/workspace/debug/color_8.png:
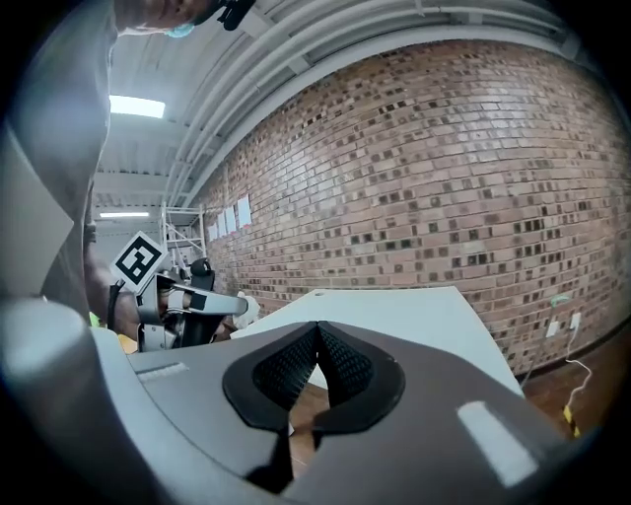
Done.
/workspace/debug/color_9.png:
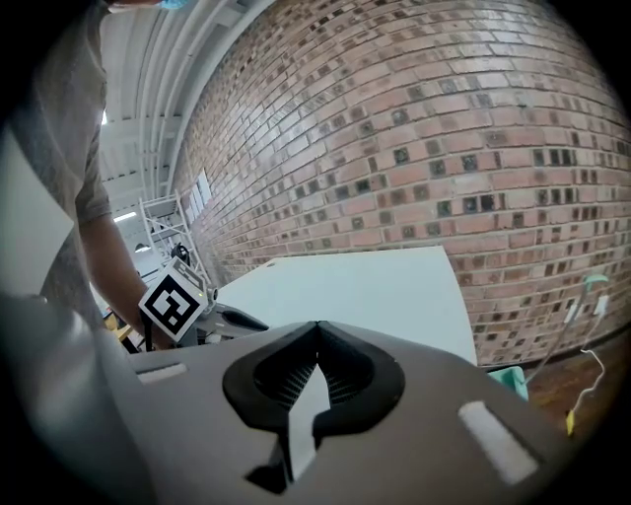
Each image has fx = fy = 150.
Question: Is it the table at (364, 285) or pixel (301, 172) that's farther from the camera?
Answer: Pixel (301, 172)

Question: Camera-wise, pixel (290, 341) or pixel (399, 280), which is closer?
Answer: Pixel (290, 341)

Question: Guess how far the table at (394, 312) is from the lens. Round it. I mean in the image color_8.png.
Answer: 0.49 meters

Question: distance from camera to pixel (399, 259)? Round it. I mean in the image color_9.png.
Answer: 0.39 meters

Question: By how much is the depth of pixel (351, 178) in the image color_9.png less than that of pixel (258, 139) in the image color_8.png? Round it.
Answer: 0.73 meters

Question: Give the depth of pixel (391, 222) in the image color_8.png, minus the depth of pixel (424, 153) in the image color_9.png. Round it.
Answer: 0.38 meters

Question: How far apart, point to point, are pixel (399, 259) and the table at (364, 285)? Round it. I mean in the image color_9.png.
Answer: 0.15 meters

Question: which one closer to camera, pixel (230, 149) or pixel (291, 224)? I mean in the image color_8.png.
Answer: Pixel (291, 224)

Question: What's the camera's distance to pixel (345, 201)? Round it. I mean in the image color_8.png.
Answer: 0.82 meters

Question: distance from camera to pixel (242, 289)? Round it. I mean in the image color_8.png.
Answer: 1.53 meters

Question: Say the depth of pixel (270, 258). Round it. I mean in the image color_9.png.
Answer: 0.90 meters

